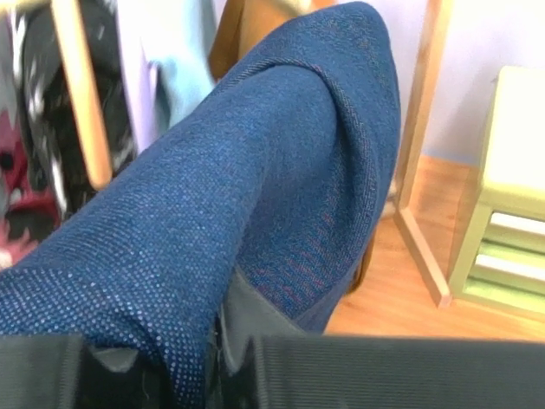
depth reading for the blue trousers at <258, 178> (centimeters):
13.3
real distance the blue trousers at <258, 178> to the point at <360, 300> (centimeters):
52.0
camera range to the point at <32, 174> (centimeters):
40.3
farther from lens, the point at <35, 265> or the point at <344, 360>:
point at <35, 265>
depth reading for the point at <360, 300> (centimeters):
63.2
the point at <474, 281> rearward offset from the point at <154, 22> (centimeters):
29.7
